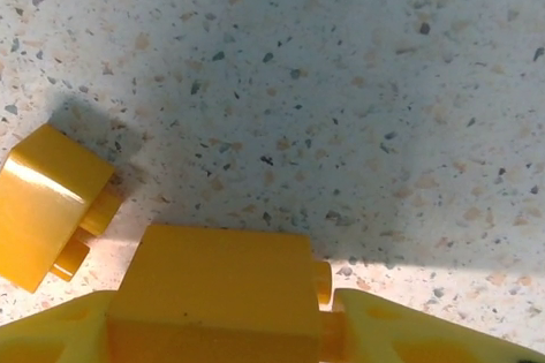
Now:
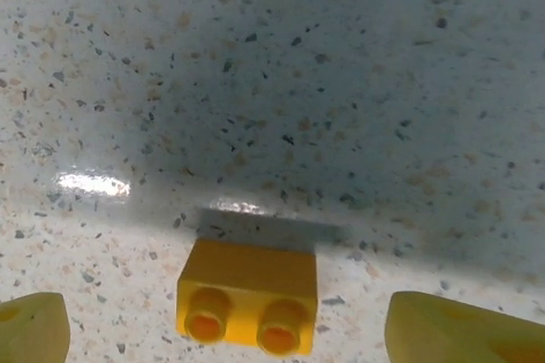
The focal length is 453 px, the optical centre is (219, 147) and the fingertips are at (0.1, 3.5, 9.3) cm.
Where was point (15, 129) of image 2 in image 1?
out of view
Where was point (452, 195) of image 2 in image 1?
[442, 205]
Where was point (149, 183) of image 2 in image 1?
[123, 214]
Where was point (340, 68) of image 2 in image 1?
[317, 83]
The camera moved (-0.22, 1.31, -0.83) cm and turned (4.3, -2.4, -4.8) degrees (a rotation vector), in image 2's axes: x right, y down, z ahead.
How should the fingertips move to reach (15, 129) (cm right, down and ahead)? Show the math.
Match in image 1: out of view, so can't triangulate
Depth by eye ≈ 11.9 cm
Right of the camera = (x - centre x) * depth / focal length = (15 - 219) * 11.9 / 453 = -5.4 cm
Down from the camera = (y - centre y) * depth / focal length = (129 - 147) * 11.9 / 453 = -0.5 cm
Offset = (right, down, depth) - fingertips = (-5.4, -0.5, 11.9) - (0.1, 3.5, 9.3) = (-5.5, -4.0, 2.6) cm
Would closing now pinch that exact spot? no
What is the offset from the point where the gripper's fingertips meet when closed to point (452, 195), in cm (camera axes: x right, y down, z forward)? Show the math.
Match in image 1: (442, 205)
Lens distortion: small
Corrected for the turn = (442, 205) rotated by (-4.3, 2.4, 4.8) degrees = (462, 262)
Shift in y = 262 - 195 = 67 px
Pixels from centre = 262 - 147 = 115 px
Depth = (focal length * move down - pixels from centre * move ahead) / shift = (453 * 1.31 - 115 * (-0.83)) / 67 = (593.43 - (-95.45)) / 67 = 688.88 / 67 = 10.3 cm
Right of the camera = (x - centre x) * depth / focal length = (452 - 219) * 10.3 / 453 = 5.3 cm
Down from the camera = (y - centre y) * depth / focal length = (195 - 147) * 10.3 / 453 = 1.1 cm
Offset = (right, down, depth) - fingertips = (5.3, 1.1, 10.3) - (0.1, 3.5, 9.3) = (5.2, -2.4, 1.0) cm
Would closing now pinch that exact spot? no
